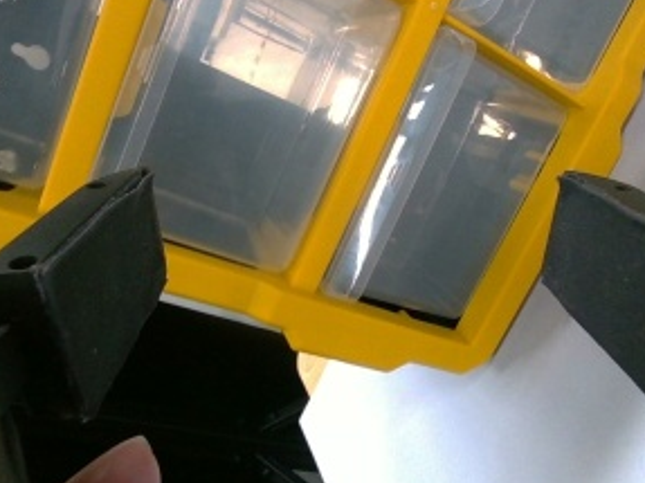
What's the distance to the spot at [167, 439] from the camera position? Tell me briefly. -> 1.170 meters, roughly.
Estimate depth: the spot at [437, 140]. Answer in a sentence. -> The depth is 0.200 meters.
How far does the camera sit from the spot at [592, 106]? Tell me briefly. -> About 0.210 meters from the camera.
